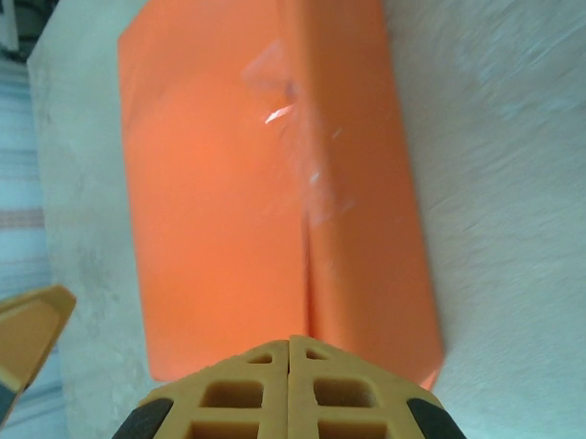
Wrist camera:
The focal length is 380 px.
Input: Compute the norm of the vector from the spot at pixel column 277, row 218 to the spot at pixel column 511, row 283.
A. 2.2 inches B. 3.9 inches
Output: B. 3.9 inches
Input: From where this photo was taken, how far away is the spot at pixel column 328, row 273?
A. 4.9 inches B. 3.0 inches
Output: A. 4.9 inches
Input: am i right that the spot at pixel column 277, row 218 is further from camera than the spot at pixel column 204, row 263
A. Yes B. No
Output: B. No
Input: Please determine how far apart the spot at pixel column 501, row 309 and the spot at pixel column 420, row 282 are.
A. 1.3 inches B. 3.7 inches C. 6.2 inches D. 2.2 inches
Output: A. 1.3 inches
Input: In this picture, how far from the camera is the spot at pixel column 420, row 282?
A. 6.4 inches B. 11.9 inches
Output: A. 6.4 inches
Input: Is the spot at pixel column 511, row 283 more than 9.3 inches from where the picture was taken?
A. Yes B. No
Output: B. No
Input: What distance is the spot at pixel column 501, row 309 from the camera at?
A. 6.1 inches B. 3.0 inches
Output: A. 6.1 inches
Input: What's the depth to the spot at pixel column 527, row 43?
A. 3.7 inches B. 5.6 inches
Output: B. 5.6 inches
